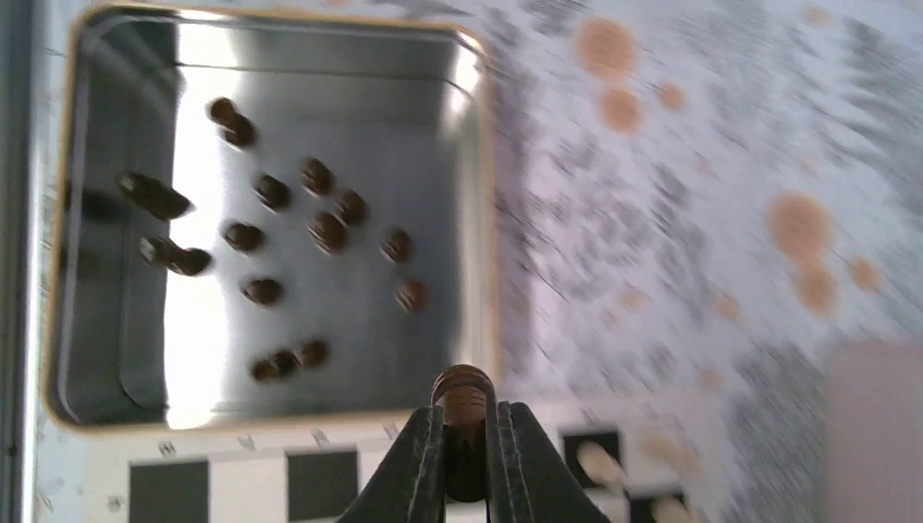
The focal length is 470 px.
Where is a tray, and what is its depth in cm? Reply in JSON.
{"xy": [360, 93], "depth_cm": 26.6}
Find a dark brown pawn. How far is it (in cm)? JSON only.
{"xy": [155, 196], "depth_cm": 21.5}
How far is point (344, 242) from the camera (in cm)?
25.3
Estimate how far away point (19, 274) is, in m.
0.237
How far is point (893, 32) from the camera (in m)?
0.333
